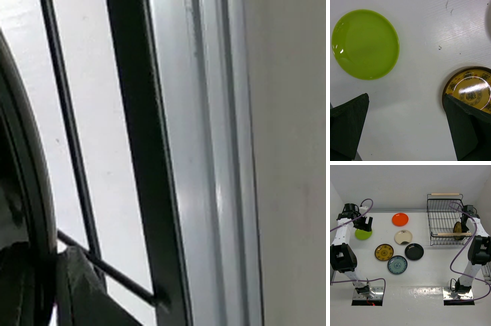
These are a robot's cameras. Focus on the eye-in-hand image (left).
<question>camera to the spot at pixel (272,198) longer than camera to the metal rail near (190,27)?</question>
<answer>Yes.</answer>
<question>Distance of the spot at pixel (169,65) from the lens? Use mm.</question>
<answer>319 mm.</answer>
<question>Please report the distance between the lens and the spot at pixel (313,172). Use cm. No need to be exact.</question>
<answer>35 cm.</answer>
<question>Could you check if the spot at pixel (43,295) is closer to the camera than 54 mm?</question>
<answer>No.</answer>
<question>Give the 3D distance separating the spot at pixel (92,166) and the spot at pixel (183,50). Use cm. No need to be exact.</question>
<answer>8 cm.</answer>
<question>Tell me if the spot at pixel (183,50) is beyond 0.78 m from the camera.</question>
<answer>No.</answer>
